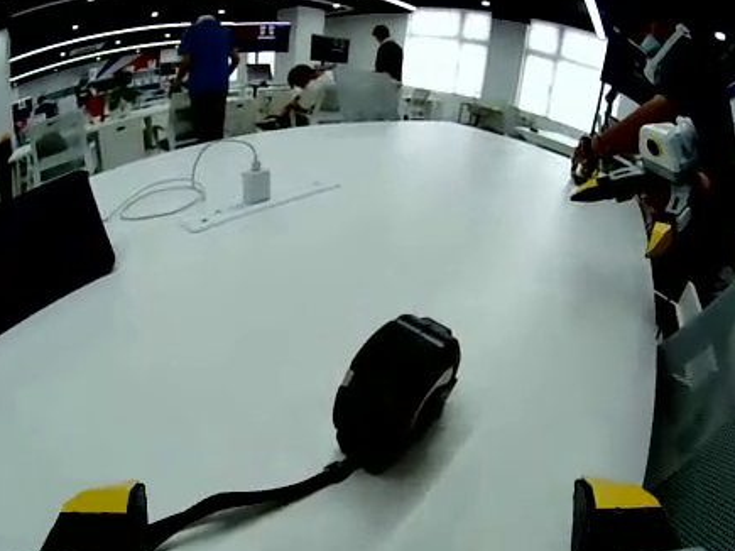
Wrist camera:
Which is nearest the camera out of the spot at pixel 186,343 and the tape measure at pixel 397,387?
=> the tape measure at pixel 397,387
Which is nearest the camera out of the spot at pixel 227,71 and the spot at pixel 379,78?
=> the spot at pixel 379,78
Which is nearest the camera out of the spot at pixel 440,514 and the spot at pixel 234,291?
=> the spot at pixel 440,514
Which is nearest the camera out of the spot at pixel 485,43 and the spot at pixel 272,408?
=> the spot at pixel 272,408
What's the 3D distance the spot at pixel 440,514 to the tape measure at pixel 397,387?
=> 9.4 cm
